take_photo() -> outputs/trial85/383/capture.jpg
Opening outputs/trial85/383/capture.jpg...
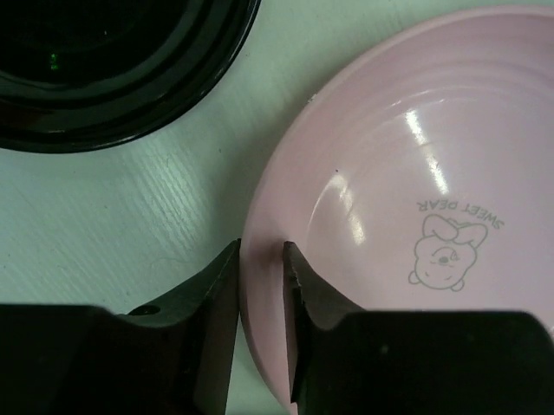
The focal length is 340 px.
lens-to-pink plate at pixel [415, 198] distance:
0.150 m
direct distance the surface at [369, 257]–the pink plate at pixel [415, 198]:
0.033 m
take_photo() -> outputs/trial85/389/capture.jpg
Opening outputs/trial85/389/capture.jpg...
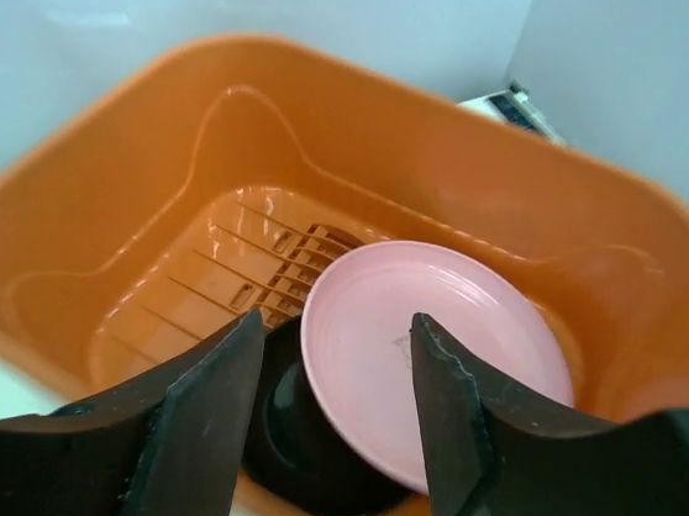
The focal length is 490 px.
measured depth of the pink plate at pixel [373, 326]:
0.361 m
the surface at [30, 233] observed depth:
0.285 m
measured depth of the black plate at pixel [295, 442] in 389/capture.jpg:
0.315 m
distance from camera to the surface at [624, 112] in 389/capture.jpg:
0.524 m
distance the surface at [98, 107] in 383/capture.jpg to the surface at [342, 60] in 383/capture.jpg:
0.097 m
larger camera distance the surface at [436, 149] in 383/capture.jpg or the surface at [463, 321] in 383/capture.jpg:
the surface at [436, 149] in 383/capture.jpg
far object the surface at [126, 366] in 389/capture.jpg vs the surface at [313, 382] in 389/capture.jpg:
the surface at [126, 366] in 389/capture.jpg
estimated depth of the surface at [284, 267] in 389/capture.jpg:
0.434 m
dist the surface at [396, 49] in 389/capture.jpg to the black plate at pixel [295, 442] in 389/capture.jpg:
0.438 m
